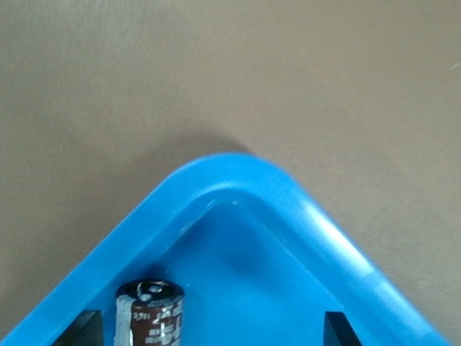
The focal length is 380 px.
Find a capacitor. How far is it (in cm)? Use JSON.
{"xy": [148, 316], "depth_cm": 14.7}
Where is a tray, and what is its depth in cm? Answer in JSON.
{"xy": [228, 228], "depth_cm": 17.6}
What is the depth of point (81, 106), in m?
0.169
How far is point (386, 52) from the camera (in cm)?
17.0
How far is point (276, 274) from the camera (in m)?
0.180
